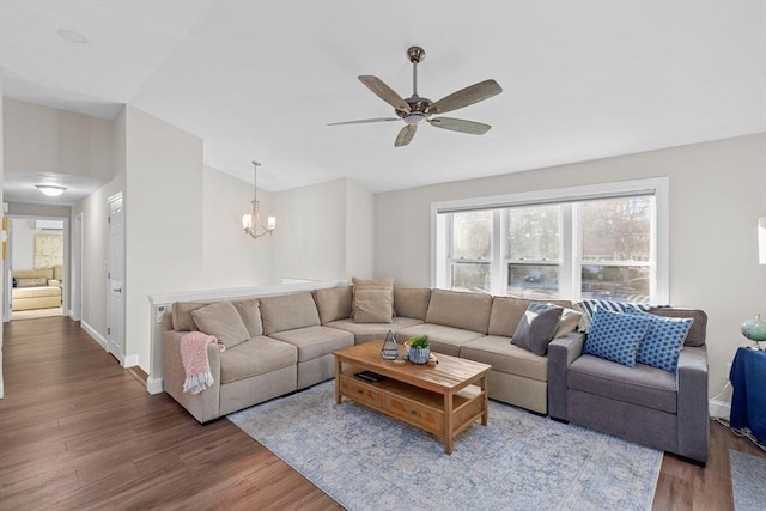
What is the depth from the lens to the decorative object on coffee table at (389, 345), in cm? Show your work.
Edges: (390, 329), (389, 360)
Physical size parallel to the image plane ~ 26.0 cm
Apparent size = sqrt((390 - 389)**2 + (360 - 329)**2) = 31 px
Focal length ~ 360 px
Distance from the camera = focal length * physical size / apparent size = 360 * 26.0 / 31 = 301.9 cm
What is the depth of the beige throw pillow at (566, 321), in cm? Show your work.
Edges: (567, 307), (556, 338)
Physical size parallel to the image plane ~ 29.1 cm
Apparent size = sqrt((567 - 556)**2 + (338 - 307)**2) = 33 px
Distance from the camera = focal length * physical size / apparent size = 360 * 29.1 / 33 = 317.5 cm
